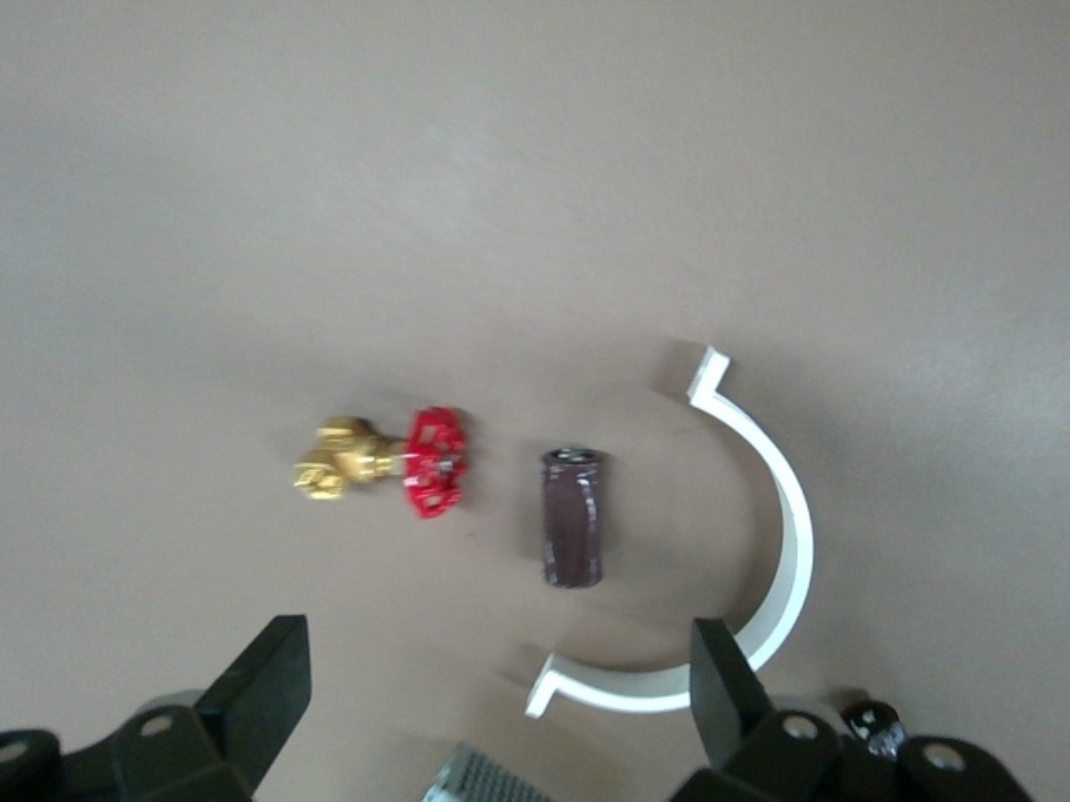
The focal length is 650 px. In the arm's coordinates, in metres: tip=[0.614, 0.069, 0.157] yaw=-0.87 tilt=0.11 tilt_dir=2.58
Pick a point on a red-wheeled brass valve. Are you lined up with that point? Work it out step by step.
Red-wheeled brass valve: at (351, 451)
Spot straight below the gripper: (549, 504)
Error right in the picture ≈ -0.092 m
Error up in the picture ≈ 0.026 m
Picture right, in the arm's axes = (cos(yaw), sin(yaw)) = (cos(-0.87), sin(-0.87)) = (0.645, -0.764)
Picture up, in the arm's axes = (-sin(yaw), cos(yaw)) = (0.764, 0.645)
Move = error right × picture right + error up × picture up = -0.092 × (0.645, -0.764) + 0.026 × (0.764, 0.645) = (-0.039, 0.087) m
Target = tip + move = (0.614, 0.069) + (-0.039, 0.087) = (0.575, 0.156) m
Distance to move = √((-0.039)² + 0.087²) = 0.095 m
Lined up (within 0.02 m)? 0.095 ≥ 0.02, so no
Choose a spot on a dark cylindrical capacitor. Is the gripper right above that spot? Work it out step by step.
Dark cylindrical capacitor: at (570, 468)
Spot straight below the gripper: (549, 504)
Error right in the picture ≈ 0.010 m
Error up in the picture ≈ 0.016 m
Picture right, in the arm's axes = (cos(yaw), sin(yaw)) = (cos(-0.87), sin(-0.87)) = (0.645, -0.764)
Picture up, in the arm's axes = (-sin(yaw), cos(yaw)) = (0.764, 0.645)
Move = error right × picture right + error up × picture up = 0.010 × (0.645, -0.764) + 0.016 × (0.764, 0.645) = (0.019, 0.003) m
Target = tip + move = (0.614, 0.069) + (0.019, 0.003) = (0.633, 0.072) m
Distance to move = √(0.019² + 0.003²) = 0.019 m
Lined up (within 0.02 m)? 0.019 < 0.02, so yes
